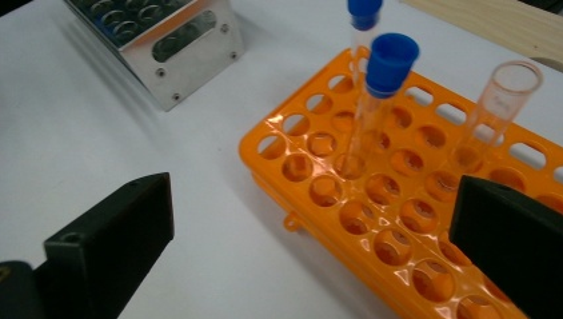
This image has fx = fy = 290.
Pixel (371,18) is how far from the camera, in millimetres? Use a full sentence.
From where the picture was taken, pixel (371,18) is about 131mm away.
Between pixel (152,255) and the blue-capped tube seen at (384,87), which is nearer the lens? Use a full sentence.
Of the blue-capped tube seen at (384,87) and pixel (152,255), the lower depth value goes to pixel (152,255).
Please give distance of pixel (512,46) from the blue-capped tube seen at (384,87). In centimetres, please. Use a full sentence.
The actual distance between pixel (512,46) and the blue-capped tube seen at (384,87) is close to 27.0cm.
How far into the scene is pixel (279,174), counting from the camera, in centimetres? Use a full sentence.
Along the camera's viewing axis, pixel (279,174) is 17.3cm out.
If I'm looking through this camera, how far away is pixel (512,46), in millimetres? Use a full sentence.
In camera coordinates, pixel (512,46) has a depth of 281mm.
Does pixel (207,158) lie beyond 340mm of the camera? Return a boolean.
False
